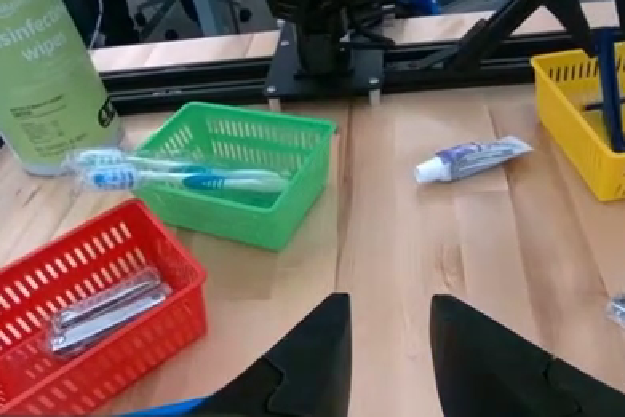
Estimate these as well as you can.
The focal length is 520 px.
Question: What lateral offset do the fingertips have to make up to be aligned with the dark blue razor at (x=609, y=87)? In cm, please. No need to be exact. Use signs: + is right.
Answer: +20

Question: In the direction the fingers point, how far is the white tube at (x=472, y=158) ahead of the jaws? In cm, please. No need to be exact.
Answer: 33

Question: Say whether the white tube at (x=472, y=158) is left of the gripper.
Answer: nope

